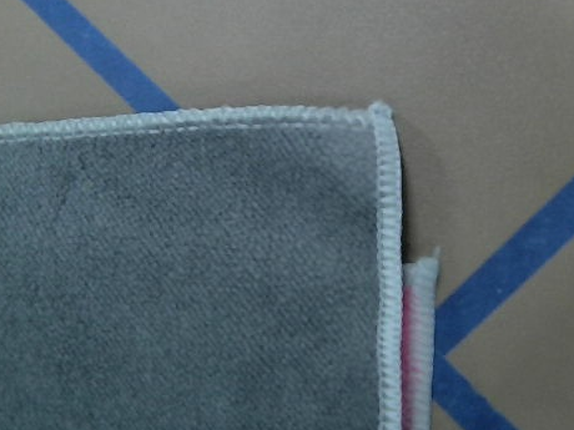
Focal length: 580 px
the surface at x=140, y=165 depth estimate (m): 0.17
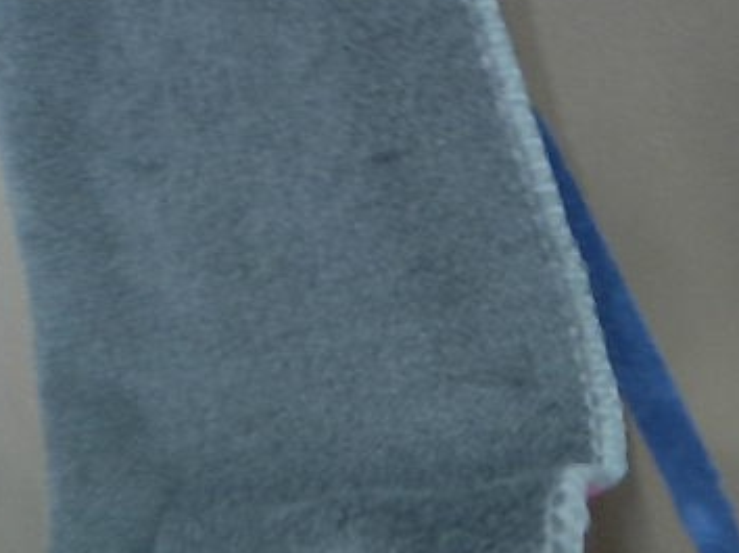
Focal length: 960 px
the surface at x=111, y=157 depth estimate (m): 0.23
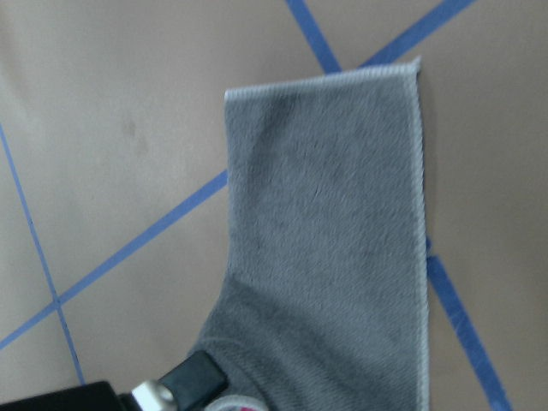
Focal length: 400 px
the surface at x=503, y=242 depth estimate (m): 0.19
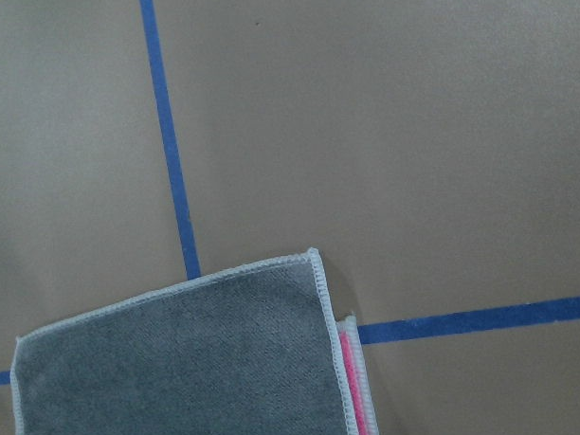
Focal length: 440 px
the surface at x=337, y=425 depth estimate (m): 0.22
